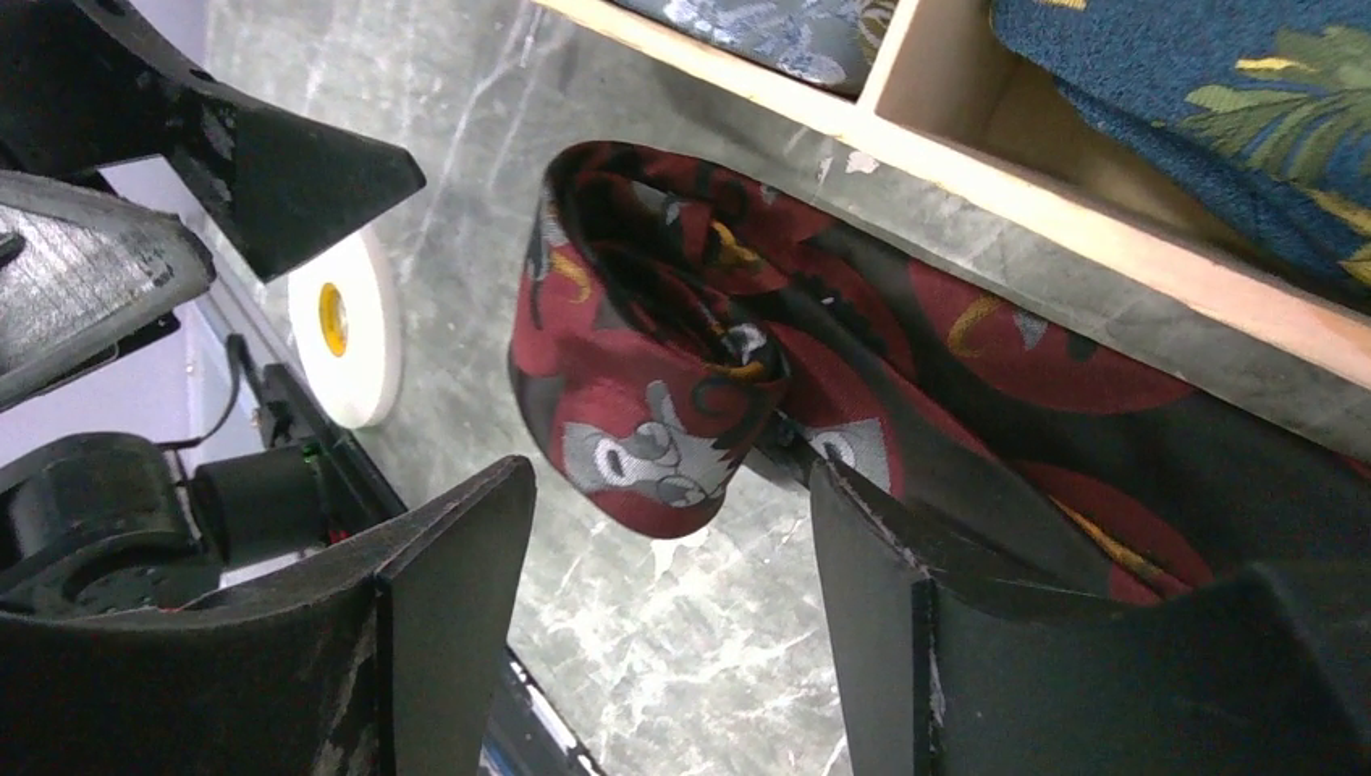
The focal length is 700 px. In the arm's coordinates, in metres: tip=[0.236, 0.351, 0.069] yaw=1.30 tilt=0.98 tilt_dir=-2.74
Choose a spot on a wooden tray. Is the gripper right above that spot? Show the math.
Wooden tray: pixel (959, 113)
Spot straight below the gripper: (725, 457)
Gap right in the picture ≈ 0.042 m
Gap up in the picture ≈ 0.072 m
Picture right, in the arm's axes = (cos(yaw), sin(yaw)) = (cos(1.30), sin(1.30)) = (0.267, 0.964)
Picture up, in the arm's axes = (-sin(yaw), cos(yaw)) = (-0.964, 0.267)
Move = gap right × picture right + gap up × picture up = 0.042 × (0.267, 0.964) + 0.072 × (-0.964, 0.267) = (-0.058, 0.060) m
New position = tip + move = (0.236, 0.351) + (-0.058, 0.060) = (0.178, 0.411) m
Distance to move = √((-0.058)² + 0.060²) = 0.083 m
Lined up (within 0.02 m)? 0.083 ≥ 0.02, so no
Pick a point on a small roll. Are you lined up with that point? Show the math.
Small roll: pixel (345, 316)
Spot straight below the gripper: (725, 457)
Gap right in the picture ≈ -0.298 m
Gap up in the picture ≈ 0.019 m
Picture right, in the arm's axes = (cos(yaw), sin(yaw)) = (cos(1.30), sin(1.30)) = (0.267, 0.964)
Picture up, in the arm's axes = (-sin(yaw), cos(yaw)) = (-0.964, 0.267)
Move = gap right × picture right + gap up × picture up = -0.298 × (0.267, 0.964) + 0.019 × (-0.964, 0.267) = (-0.098, -0.282) m
New position = tip + move = (0.236, 0.351) + (-0.098, -0.282) = (0.138, 0.069) m
Distance to move = √((-0.098)² + (-0.282)²) = 0.299 m
Lined up (within 0.02 m)? 0.299 ≥ 0.02, so no
